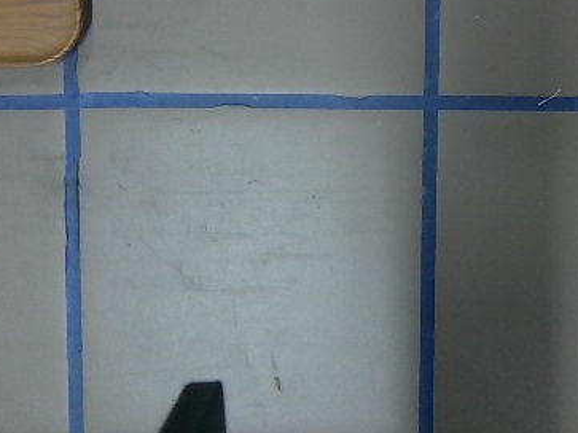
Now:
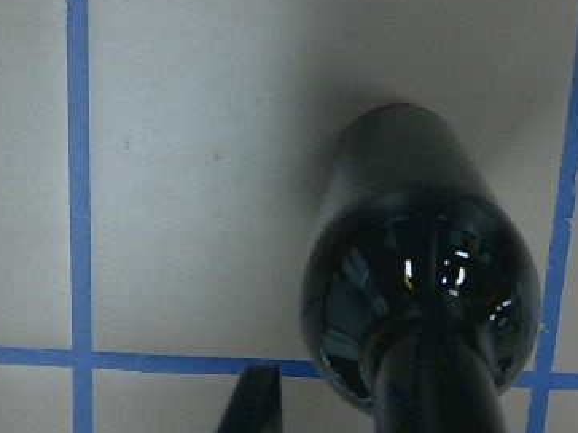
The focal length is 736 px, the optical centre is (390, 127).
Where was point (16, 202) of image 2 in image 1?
[382, 328]
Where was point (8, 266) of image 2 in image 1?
[374, 376]
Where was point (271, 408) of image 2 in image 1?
on the gripper
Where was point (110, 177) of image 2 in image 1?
[449, 305]
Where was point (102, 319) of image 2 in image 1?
[441, 412]
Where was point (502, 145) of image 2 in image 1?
out of view
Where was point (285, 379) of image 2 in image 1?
out of view
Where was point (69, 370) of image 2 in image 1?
out of view
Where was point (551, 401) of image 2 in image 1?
out of view
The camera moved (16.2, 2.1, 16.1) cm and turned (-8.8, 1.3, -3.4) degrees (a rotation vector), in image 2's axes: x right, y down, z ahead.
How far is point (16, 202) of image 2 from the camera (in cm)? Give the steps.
Same point in image 1: (382, 328)
Lens distortion: small
Without the rotation = (382, 328) rotated by (8.8, -1.3, 3.4) degrees = (357, 209)
Shift in x = 357 - 16 = 341 px
Pixels from centre = 357 - 390 = -33 px
Depth = (focal length * move right - pixels from centre * move ahead) / shift = (736 * 16.2 - (-33) * 16.1) / 341 = (11923.2 - (-531.3)) / 341 = 12454.5 / 341 = 36.5 cm
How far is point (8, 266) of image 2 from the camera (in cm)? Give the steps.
Same point in image 1: (374, 376)
Lens distortion: small
Without the rotation = (374, 376) rotated by (8.8, -1.3, 3.4) degrees = (347, 254)
Shift in x = 347 - 8 = 339 px
Pixels from centre = 347 - 390 = -43 px
Depth = (focal length * move right - pixels from centre * move ahead) / shift = (736 * 16.2 - (-43) * 16.1) / 339 = (11923.2 - (-692.3)) / 339 = 12615.5 / 339 = 37.2 cm
